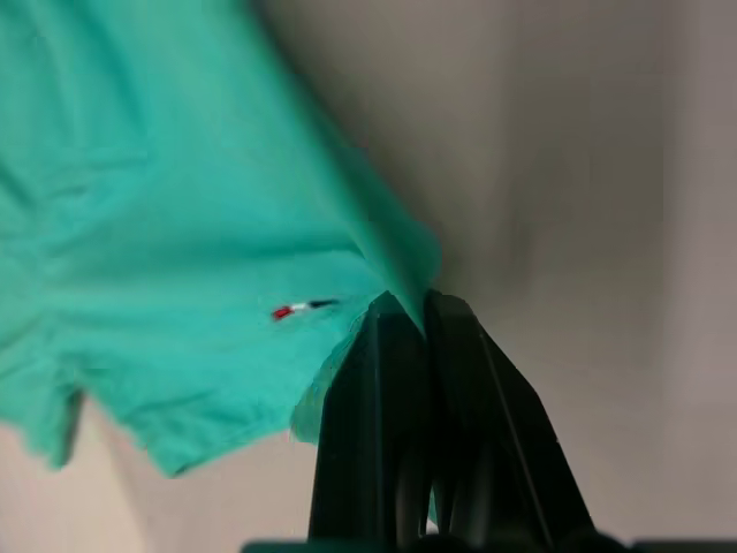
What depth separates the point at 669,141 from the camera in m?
0.109

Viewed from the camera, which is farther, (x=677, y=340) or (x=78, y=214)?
(x=78, y=214)

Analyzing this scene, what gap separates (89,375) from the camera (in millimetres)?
240

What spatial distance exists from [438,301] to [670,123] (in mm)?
79

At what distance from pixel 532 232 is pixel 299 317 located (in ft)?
0.262

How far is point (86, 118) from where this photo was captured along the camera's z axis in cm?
17.6

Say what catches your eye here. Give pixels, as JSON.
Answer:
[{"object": "fabric", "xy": [174, 219]}]

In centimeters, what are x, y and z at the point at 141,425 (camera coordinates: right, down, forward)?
(-11.6, 7.5, 23.4)

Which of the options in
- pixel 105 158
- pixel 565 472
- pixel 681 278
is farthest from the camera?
pixel 105 158

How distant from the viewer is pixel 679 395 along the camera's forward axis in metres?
0.112

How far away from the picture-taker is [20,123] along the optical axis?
0.622 feet

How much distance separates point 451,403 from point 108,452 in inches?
10.57

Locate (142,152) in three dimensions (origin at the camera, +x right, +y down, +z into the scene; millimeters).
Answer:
(-86, -50, 175)

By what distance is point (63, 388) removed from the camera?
25.3 centimetres

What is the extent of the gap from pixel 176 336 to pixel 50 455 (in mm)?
168

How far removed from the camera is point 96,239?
0.198 metres

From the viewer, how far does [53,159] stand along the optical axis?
0.626 ft

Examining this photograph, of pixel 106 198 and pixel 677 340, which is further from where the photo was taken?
pixel 106 198
